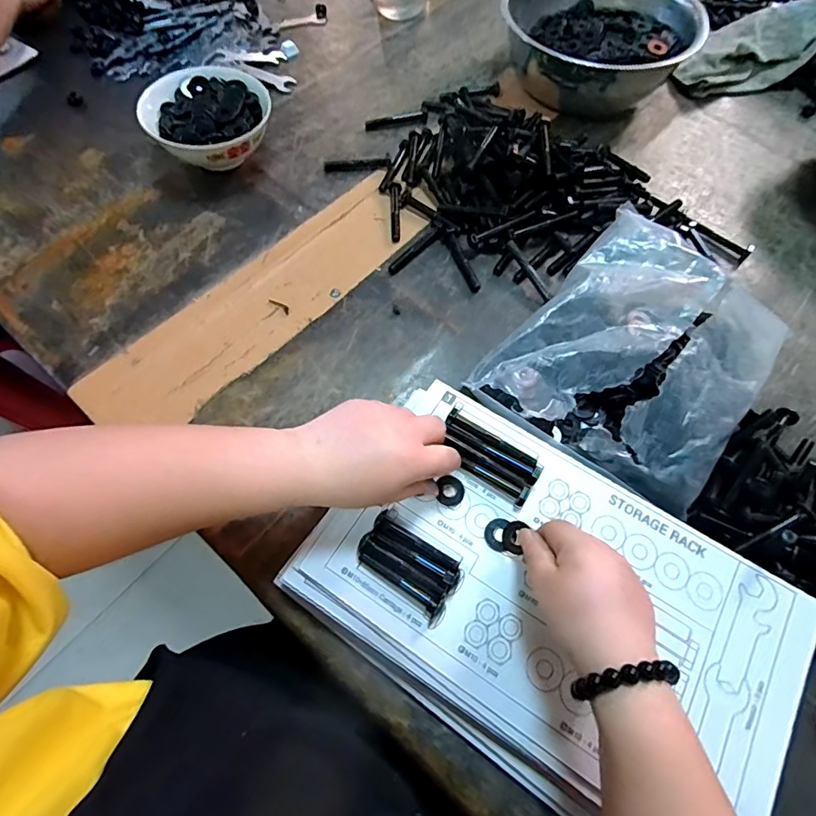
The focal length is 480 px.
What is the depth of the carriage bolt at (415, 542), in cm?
35.3
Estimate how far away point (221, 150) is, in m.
0.525
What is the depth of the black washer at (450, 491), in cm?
37.5
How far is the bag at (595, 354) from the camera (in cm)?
44.3
